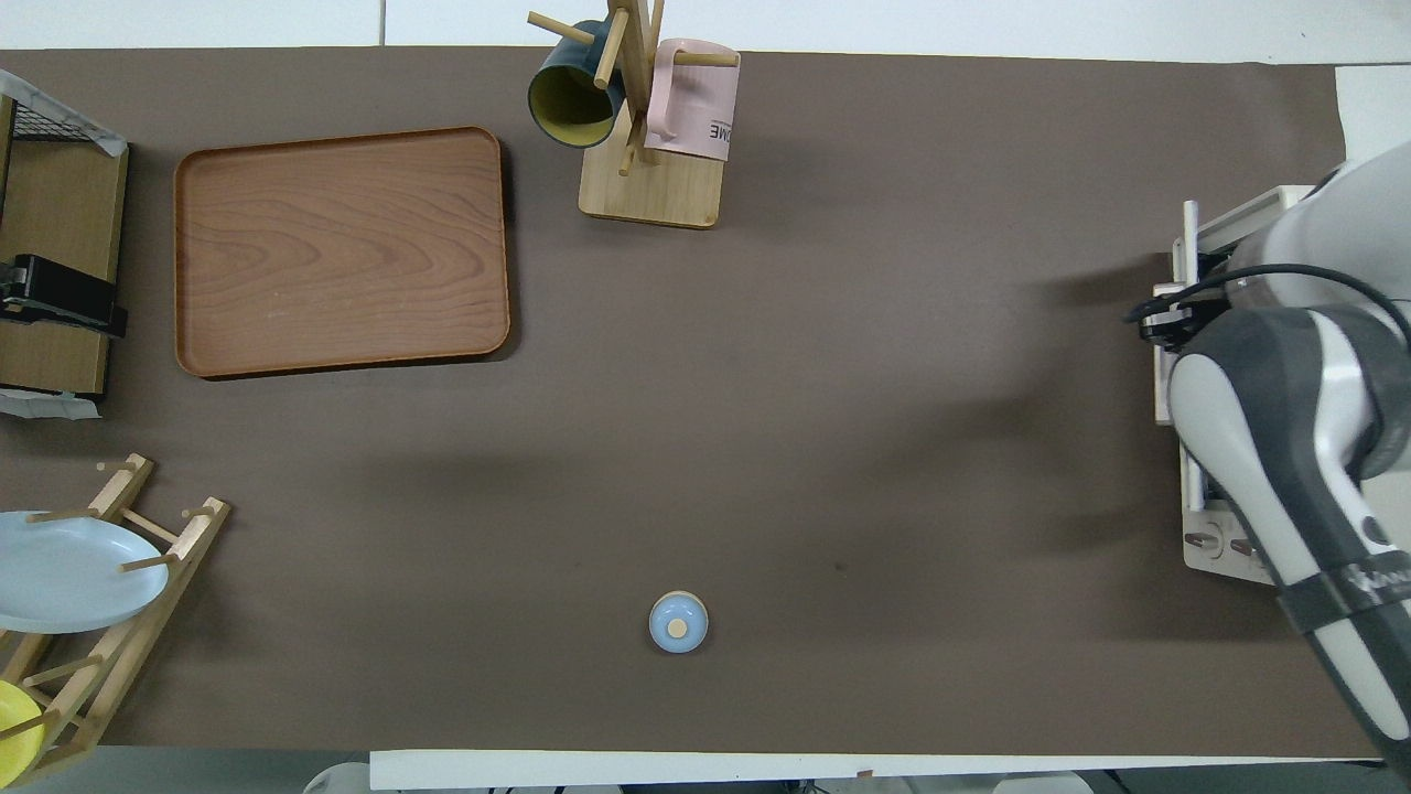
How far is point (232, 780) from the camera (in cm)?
156.8
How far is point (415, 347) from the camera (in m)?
0.845
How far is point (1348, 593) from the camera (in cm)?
35.1
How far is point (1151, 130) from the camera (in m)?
0.883
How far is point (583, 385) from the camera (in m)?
0.853
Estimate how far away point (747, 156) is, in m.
0.880
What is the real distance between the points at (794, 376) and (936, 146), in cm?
31.9
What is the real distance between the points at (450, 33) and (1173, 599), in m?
1.049
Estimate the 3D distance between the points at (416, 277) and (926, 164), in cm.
59.9
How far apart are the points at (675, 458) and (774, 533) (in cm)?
13.9
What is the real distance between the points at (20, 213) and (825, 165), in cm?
91.3
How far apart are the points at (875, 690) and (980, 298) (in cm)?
45.4
